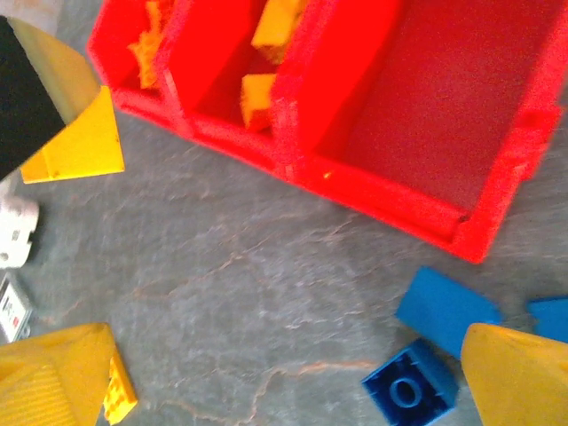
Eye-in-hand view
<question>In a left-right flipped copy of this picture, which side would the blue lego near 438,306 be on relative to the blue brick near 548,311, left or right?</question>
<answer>right</answer>
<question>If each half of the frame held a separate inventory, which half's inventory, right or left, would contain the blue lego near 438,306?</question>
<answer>right</answer>
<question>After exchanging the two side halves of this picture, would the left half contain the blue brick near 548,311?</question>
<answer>yes</answer>
